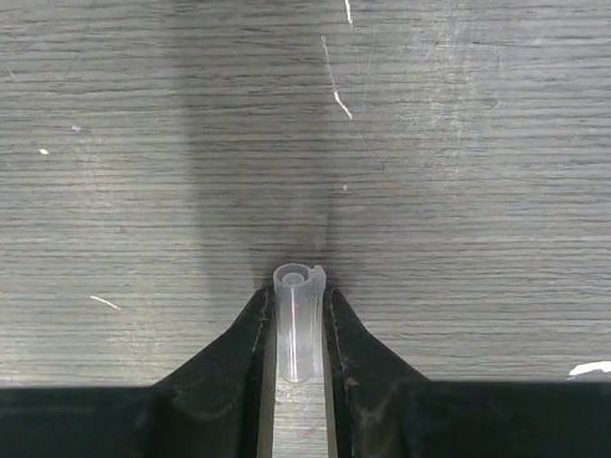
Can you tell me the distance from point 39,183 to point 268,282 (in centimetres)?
6.9

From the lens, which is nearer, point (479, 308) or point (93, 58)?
point (93, 58)

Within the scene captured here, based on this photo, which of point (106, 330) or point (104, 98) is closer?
point (104, 98)

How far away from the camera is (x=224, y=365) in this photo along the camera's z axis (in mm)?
87

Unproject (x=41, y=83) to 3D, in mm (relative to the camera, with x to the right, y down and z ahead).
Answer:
(-63, -35, 117)

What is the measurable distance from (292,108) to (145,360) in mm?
101

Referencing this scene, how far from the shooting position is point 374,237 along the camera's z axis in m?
0.138

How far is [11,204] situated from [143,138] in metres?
0.045

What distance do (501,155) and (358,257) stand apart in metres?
0.047

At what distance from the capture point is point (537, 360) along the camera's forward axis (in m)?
0.162

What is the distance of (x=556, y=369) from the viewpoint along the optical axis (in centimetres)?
16.4

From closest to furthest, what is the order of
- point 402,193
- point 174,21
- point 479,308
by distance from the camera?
point 174,21 → point 402,193 → point 479,308

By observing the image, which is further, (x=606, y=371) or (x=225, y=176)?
(x=606, y=371)

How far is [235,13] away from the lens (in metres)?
0.108

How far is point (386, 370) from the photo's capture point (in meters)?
0.083

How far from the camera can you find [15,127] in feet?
0.402

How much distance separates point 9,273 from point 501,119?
0.480 ft

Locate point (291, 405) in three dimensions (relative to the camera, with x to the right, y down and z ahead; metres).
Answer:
(-0.005, 0.064, 0.176)

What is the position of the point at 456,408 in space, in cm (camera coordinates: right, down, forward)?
(1.0, 1.2, 3.3)

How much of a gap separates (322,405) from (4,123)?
133 millimetres

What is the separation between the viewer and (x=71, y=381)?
0.171 m

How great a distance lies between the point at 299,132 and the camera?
122 millimetres

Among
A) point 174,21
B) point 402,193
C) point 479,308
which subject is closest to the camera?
point 174,21
